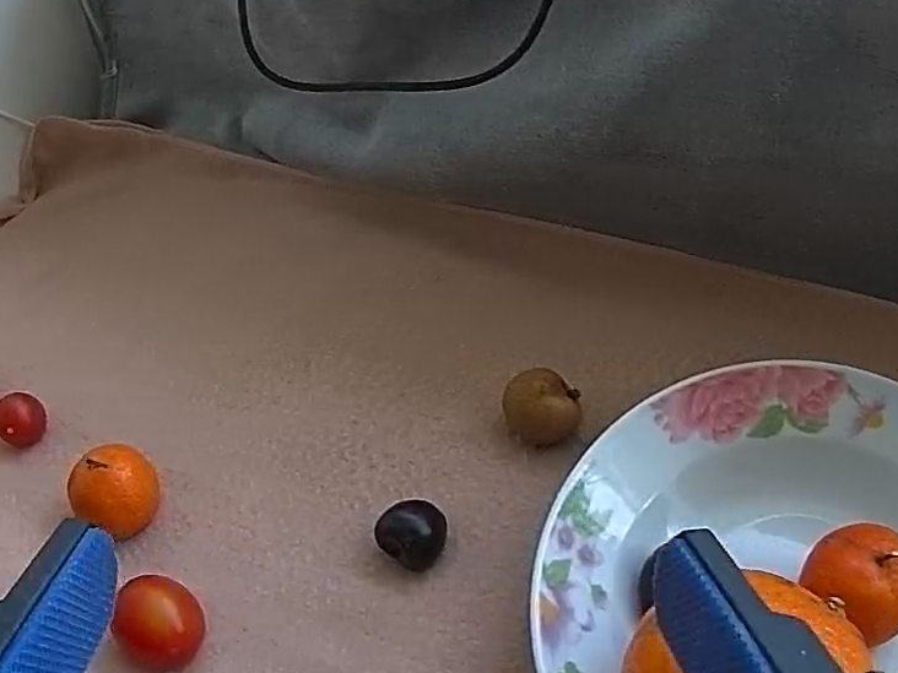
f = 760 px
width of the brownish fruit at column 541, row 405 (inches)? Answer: About 1.1 inches across.
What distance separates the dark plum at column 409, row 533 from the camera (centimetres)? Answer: Close to 24.3 centimetres.
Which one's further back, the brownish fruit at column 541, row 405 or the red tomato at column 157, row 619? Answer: The brownish fruit is more distant.
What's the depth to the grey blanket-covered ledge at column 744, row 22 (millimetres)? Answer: The depth is 229 millimetres.
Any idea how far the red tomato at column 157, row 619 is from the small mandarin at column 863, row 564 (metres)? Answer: About 0.216 metres.
